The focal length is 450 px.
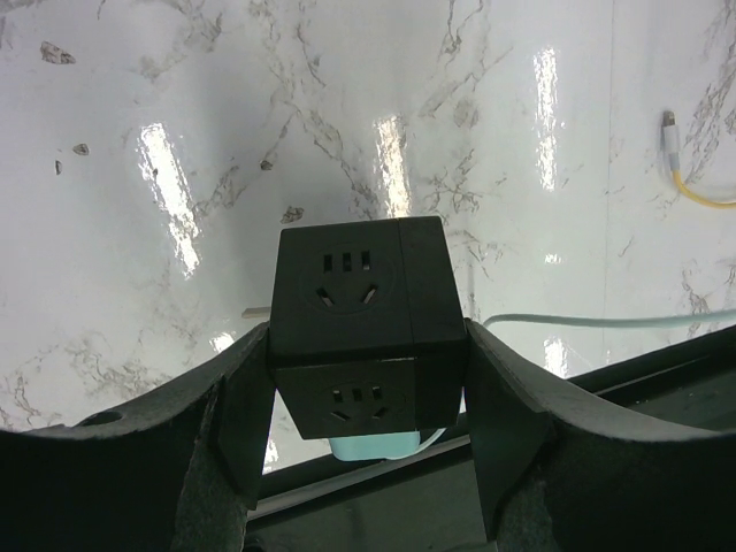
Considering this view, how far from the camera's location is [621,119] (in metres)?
0.229

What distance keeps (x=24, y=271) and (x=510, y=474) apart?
0.201 meters

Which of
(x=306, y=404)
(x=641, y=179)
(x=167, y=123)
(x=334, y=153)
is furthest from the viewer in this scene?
(x=641, y=179)

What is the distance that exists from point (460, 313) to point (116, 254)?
0.149 metres

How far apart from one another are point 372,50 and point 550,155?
0.103 meters

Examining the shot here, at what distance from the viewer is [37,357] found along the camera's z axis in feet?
0.650

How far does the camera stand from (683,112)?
0.779 ft

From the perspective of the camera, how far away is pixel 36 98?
0.546 feet

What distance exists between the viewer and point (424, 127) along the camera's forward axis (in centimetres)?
20.6

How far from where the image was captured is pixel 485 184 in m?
0.223

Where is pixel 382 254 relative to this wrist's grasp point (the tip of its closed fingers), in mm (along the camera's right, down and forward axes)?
(4, -26, 2)

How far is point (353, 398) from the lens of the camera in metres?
0.138

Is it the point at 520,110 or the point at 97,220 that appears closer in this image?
the point at 97,220

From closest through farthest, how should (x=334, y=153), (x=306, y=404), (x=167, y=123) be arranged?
(x=306, y=404) < (x=167, y=123) < (x=334, y=153)

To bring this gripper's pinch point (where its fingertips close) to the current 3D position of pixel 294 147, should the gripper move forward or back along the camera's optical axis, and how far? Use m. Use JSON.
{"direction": "forward", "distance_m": 0.046}

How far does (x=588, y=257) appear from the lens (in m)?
0.254

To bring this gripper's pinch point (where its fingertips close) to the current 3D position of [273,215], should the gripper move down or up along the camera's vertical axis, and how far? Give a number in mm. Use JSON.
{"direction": "up", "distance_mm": 46}

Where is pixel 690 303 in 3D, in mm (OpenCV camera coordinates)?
(203, 16, 286)

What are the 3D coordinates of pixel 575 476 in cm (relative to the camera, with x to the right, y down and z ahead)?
(2.9, 2.9, 6.5)

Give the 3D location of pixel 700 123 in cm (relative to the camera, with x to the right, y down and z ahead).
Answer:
(17.8, -8.4, 24.2)

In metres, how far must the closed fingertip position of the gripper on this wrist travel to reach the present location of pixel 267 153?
0.095

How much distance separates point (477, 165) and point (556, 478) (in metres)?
0.171

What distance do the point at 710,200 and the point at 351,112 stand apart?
21.9 cm

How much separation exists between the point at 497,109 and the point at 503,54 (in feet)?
0.078

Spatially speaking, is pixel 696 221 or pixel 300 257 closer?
pixel 300 257

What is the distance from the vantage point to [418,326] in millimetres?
131

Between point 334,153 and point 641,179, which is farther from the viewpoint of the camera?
point 641,179
